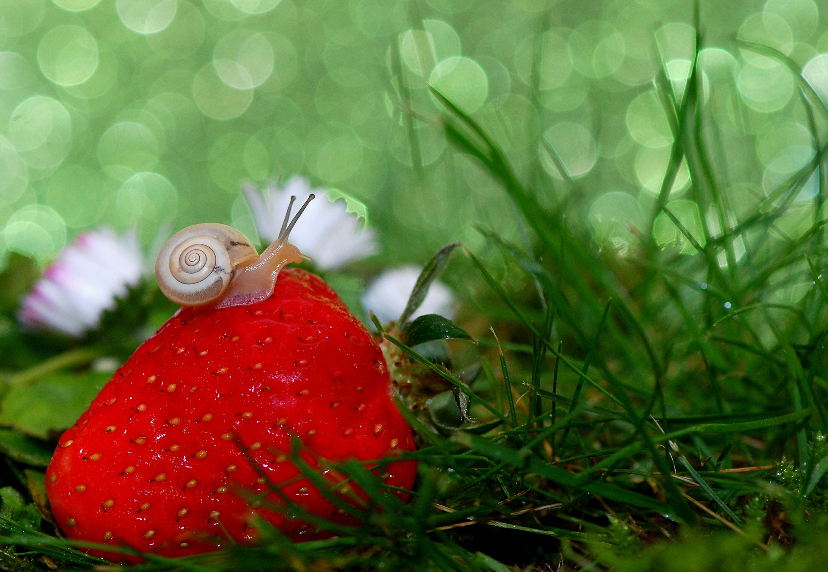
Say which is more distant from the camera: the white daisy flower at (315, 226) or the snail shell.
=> The white daisy flower.
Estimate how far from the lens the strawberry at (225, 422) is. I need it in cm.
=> 8.3 cm.
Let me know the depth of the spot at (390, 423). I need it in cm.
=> 8.7 cm.
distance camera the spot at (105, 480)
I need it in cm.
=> 8.3 cm.
